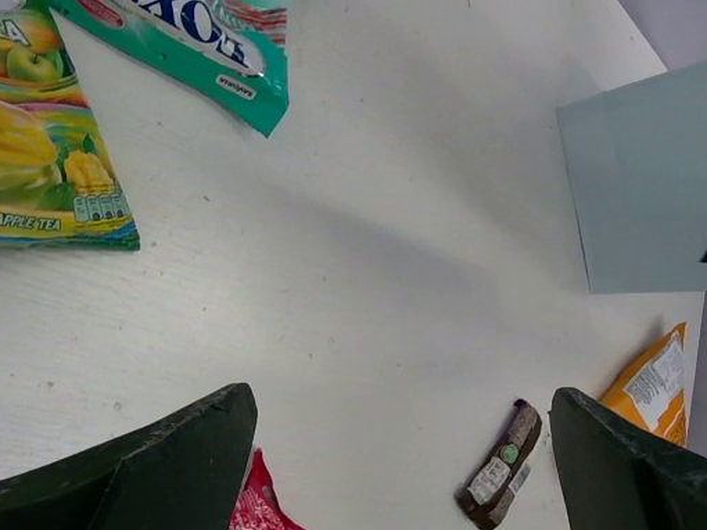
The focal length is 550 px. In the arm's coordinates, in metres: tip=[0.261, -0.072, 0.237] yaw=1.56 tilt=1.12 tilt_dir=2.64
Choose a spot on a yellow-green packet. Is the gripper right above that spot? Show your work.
Yellow-green packet: at (40, 138)
Where the gripper would land: (142, 373)
Gap right in the image ≈ -0.058 m
Gap up in the image ≈ 0.108 m
Image right, in the arm's axes = (cos(yaw), sin(yaw)) = (cos(1.56), sin(1.56)) = (0.011, 1.000)
Image up, in the arm's axes = (-sin(yaw), cos(yaw)) = (-1.000, 0.011)
Move = gap right · image right + gap up · image up = -0.058 · (0.011, 1.000) + 0.108 · (-1.000, 0.011) = (-0.109, -0.057) m
Target = tip + move = (0.261, -0.072) + (-0.109, -0.057) = (0.152, -0.129) m
Length of the move = √((-0.109)² + (-0.057)²) = 0.123 m
Lined up (within 0.02 m)? 0.123 ≥ 0.02, so no
